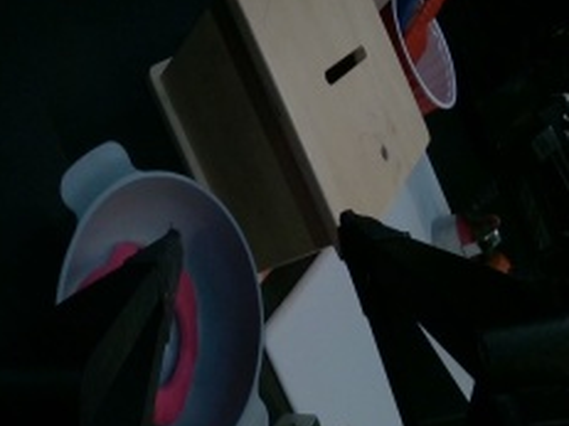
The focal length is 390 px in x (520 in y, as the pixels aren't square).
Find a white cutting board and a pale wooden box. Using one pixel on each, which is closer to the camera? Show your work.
White cutting board: pixel (323, 350), depth ~ 36.6 cm
Pale wooden box: pixel (250, 104), depth ~ 27.6 cm
Comparison: 27.6 < 36.6
Answer: pale wooden box
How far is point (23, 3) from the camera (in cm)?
28.3
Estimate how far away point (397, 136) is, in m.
0.31
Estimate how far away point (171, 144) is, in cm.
32.8
